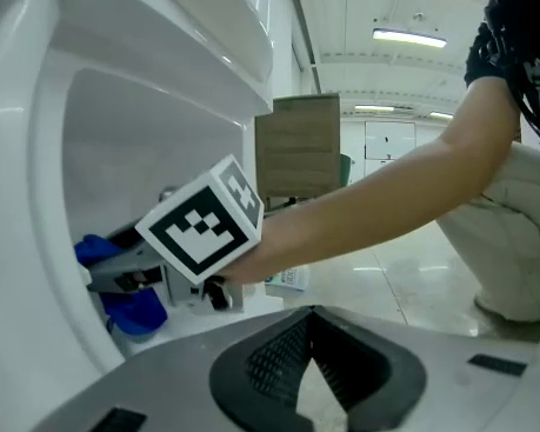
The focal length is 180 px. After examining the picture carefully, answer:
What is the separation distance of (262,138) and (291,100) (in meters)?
0.269

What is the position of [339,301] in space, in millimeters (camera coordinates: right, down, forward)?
(153, 198, 358)

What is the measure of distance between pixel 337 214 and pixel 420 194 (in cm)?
8.1

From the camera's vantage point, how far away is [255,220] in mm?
148

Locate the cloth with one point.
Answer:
(138, 313)

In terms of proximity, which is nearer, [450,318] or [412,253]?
[450,318]

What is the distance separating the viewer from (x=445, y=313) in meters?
0.232

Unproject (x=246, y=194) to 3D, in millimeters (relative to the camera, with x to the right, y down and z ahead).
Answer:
(-20, -18, 154)

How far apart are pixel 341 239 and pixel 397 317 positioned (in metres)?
0.293

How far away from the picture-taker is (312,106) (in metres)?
0.858

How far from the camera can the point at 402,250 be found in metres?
0.568

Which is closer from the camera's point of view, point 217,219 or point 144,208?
point 217,219

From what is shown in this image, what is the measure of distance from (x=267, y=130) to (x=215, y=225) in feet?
3.294

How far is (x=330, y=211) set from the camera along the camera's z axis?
149 millimetres

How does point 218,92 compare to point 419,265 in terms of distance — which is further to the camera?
point 419,265

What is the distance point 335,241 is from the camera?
150 millimetres

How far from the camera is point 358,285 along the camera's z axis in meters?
0.406

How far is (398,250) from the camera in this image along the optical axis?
22.57 inches
